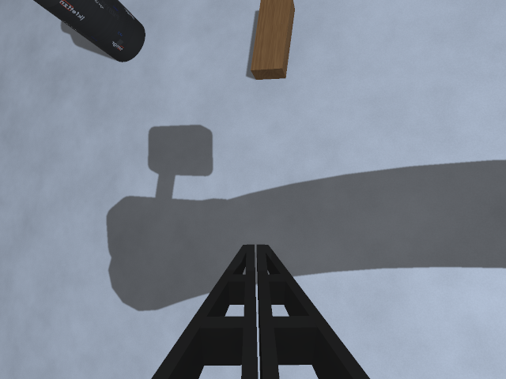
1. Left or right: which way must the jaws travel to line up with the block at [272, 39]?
Right
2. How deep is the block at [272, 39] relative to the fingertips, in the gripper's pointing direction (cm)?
14.5 centimetres
